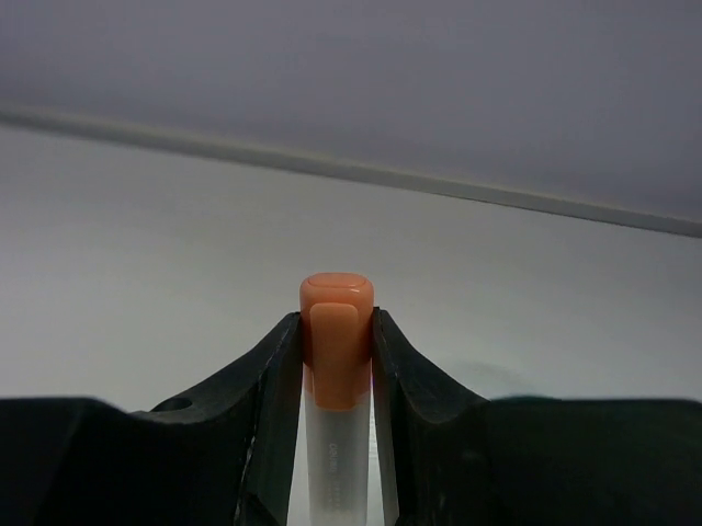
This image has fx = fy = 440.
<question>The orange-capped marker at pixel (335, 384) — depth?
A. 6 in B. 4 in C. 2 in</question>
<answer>A. 6 in</answer>
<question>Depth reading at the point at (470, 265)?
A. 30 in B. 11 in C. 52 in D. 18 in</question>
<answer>D. 18 in</answer>
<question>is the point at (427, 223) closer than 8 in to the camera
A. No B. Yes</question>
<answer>A. No</answer>
